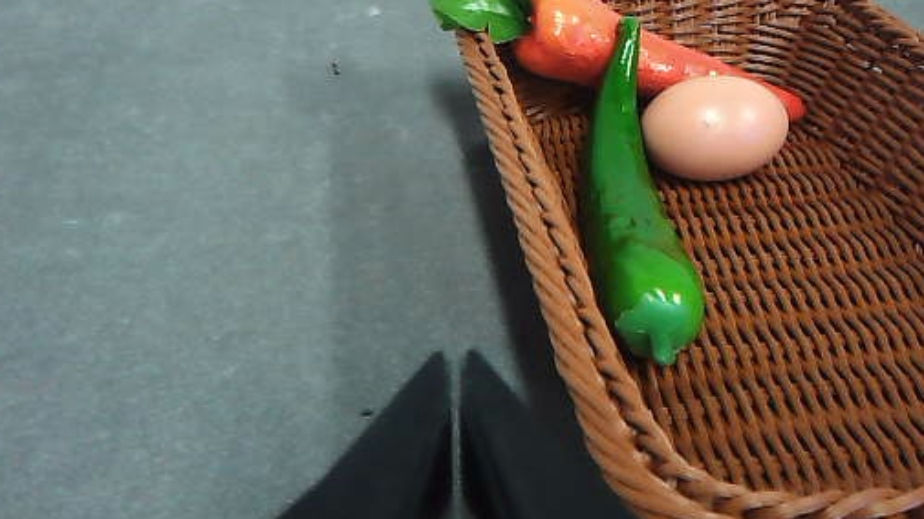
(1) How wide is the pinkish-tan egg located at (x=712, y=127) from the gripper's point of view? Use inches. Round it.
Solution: 2 in
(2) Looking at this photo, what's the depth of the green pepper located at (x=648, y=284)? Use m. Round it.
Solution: 0.25 m
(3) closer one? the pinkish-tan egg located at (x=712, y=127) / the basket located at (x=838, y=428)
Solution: the basket
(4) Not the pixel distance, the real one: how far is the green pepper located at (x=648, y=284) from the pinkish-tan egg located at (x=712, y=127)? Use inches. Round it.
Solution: 4 in
